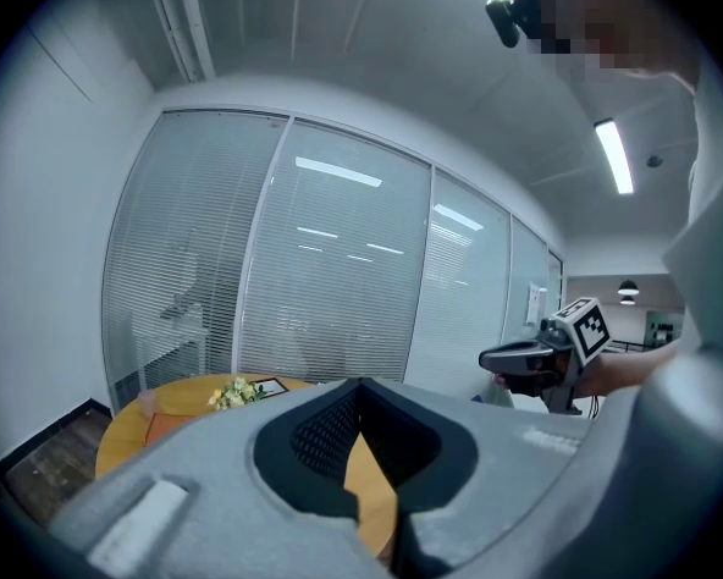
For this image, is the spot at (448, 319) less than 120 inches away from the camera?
Yes.
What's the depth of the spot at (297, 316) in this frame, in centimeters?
Looks like 102.3 centimeters.
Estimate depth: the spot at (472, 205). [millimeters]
Somewhere near 1466 millimeters.
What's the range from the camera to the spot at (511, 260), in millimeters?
About 1650 millimeters from the camera.
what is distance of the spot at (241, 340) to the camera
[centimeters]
Approximately 92.5 centimeters.
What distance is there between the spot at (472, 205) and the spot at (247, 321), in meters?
Straight line: 1.993 meters.
